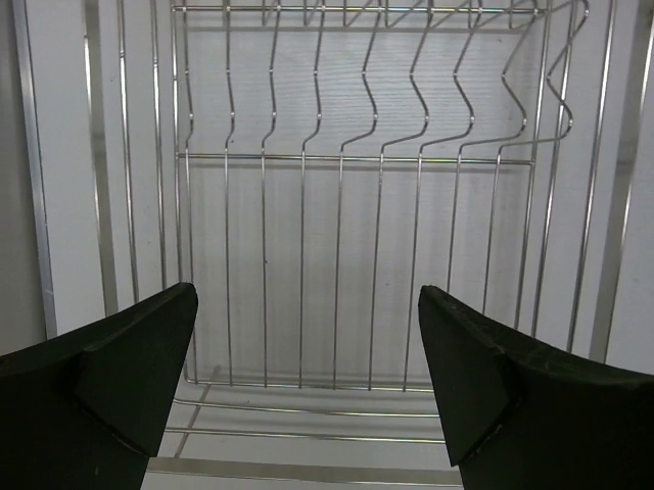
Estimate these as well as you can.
> Tell me the distance from the viewpoint to the spot at pixel (571, 212). Report lengths in inches. Number only.
13.2
> From the camera, how far is the spot at pixel (580, 360) (inches)? Number only.
3.0
> Depth to the spot at pixel (171, 225), please. Report lengths in inches. Number only.
13.7
> Is the spot at pixel (438, 397) set back farther from the camera than the spot at pixel (433, 216)?
no
> For this image, determine the depth of the spot at pixel (124, 147). Report lengths in inches. Number only.
13.3
> Depth reading at the spot at pixel (233, 187) (inches)? Number only.
13.4
> Judging from the image, how far is the spot at pixel (580, 360) from the spot at pixel (433, 216) (inches)? Number only.
10.6
